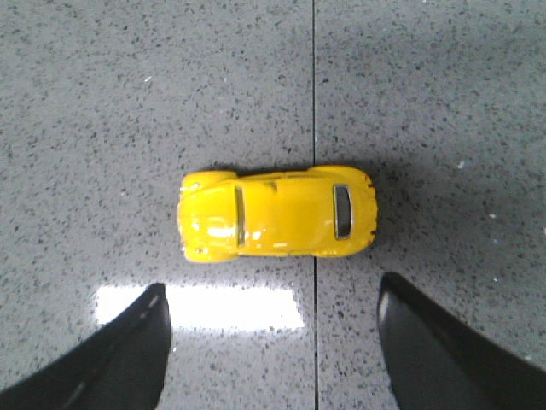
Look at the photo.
(1) How far away from the viewer does pixel (487, 163) sit?
Solution: 22.9 cm
(2) how far away is pixel (359, 14) from the camera in this shot
Solution: 23.7 cm
(3) If I drew a straight line from pixel (359, 14) to pixel (409, 154), how long would it be?
Solution: 8.3 cm
(4) Depth of pixel (409, 154) from the viewer?
Solution: 23.2 cm
(5) Estimate how far from the lens pixel (510, 229) is.
Solution: 22.7 cm
